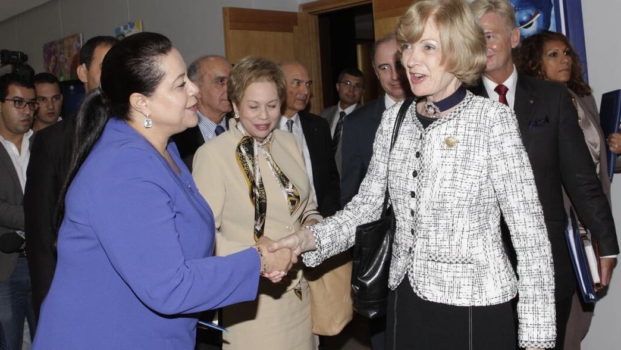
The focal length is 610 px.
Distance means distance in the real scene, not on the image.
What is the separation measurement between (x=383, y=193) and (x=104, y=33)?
286 inches

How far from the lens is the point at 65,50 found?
937 cm

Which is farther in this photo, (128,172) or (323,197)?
(323,197)

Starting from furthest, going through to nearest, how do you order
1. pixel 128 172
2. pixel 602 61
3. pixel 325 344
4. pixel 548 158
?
pixel 325 344 → pixel 602 61 → pixel 548 158 → pixel 128 172

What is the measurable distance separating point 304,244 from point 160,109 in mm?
712

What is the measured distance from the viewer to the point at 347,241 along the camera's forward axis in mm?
2238

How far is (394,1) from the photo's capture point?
5329mm

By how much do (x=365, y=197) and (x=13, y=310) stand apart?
2.34 metres

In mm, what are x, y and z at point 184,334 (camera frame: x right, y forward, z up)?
(-371, 1806, -470)

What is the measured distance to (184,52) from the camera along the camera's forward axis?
22.9 ft

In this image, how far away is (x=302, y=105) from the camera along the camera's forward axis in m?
4.36

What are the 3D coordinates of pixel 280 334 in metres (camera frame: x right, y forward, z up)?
(-0.13, 2.65, -0.69)

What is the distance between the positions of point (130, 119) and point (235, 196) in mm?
863

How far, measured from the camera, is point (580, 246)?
8.83ft

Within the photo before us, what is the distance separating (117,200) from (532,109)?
5.96ft

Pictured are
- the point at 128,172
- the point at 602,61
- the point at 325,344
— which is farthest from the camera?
the point at 325,344

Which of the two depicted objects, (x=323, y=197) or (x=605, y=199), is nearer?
(x=605, y=199)

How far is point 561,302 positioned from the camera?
262cm

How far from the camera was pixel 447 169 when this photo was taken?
1.84 metres

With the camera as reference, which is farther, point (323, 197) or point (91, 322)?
point (323, 197)

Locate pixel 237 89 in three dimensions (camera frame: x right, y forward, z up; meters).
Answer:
(-0.34, 2.84, 0.40)

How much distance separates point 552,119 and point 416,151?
95 cm

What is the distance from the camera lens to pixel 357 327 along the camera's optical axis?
517 cm
